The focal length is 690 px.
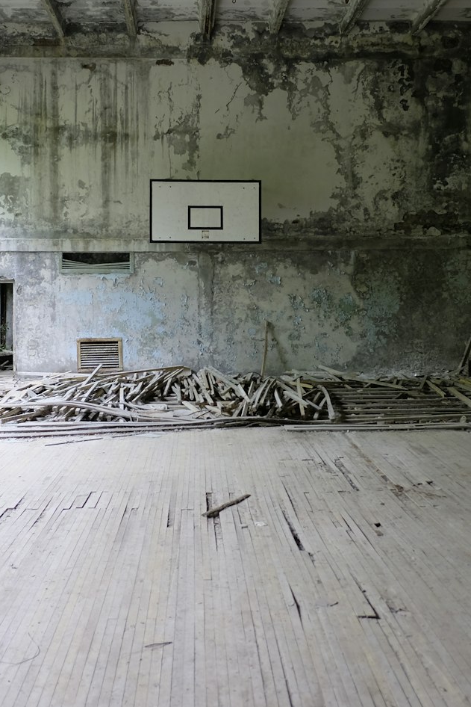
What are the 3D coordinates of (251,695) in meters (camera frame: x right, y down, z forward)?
(0.06, 1.26, 2.65)

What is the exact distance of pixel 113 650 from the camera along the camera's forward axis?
2956mm

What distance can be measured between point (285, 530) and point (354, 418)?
4.20 meters

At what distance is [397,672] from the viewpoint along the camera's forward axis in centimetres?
281

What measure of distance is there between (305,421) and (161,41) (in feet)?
25.5

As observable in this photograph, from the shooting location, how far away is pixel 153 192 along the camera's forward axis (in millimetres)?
11774

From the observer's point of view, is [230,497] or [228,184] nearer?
[230,497]

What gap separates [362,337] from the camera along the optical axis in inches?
494

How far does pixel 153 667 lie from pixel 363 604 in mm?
1107

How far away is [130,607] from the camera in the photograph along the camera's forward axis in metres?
3.38

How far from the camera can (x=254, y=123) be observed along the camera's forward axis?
12.3 m

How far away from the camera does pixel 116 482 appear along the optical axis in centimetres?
573

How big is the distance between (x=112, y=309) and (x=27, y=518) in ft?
25.7

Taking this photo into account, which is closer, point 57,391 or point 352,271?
point 57,391

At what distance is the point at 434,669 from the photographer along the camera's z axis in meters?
2.84

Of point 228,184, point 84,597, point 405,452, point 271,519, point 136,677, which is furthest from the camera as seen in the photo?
point 228,184

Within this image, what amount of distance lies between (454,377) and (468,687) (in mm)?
9541

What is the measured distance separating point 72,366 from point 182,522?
809cm

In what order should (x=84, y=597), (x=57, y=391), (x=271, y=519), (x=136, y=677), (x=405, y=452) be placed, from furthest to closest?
(x=57, y=391)
(x=405, y=452)
(x=271, y=519)
(x=84, y=597)
(x=136, y=677)

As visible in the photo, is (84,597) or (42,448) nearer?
(84,597)

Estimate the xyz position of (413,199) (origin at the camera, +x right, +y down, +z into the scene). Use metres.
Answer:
(3.24, -2.81, 12.49)

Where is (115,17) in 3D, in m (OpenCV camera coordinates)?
(-2.10, -5.87, 11.56)

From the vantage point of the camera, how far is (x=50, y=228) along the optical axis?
1223 cm
